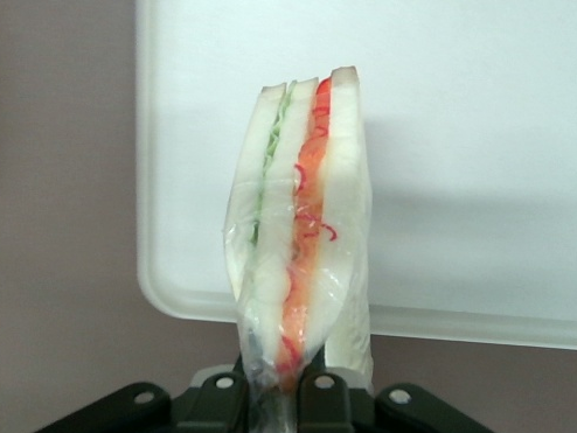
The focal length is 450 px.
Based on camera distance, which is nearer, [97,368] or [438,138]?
[438,138]

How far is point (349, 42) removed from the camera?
29.4 cm

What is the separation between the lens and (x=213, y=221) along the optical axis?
334 millimetres

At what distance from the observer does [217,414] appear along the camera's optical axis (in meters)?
0.106

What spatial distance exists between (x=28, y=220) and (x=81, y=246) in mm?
42

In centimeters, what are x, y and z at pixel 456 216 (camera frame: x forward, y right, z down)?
(31.7, 12.1, 0.0)

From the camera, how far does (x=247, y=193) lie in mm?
150

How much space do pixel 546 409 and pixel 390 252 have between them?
186mm

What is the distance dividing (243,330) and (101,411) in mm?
40

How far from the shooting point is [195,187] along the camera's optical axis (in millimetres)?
329

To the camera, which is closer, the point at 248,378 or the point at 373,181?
the point at 248,378

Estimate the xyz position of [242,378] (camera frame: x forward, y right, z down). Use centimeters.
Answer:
(12.2, -1.2, 4.3)

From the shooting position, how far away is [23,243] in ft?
1.157

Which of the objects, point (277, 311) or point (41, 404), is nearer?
point (277, 311)

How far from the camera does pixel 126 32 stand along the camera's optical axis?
1.009 feet

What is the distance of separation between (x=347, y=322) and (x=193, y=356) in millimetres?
238

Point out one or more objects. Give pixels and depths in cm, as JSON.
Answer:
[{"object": "sandwich", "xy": [299, 266], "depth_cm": 13.3}, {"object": "cream tray", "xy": [506, 139], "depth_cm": 30.0}]

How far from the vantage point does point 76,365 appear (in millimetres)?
376
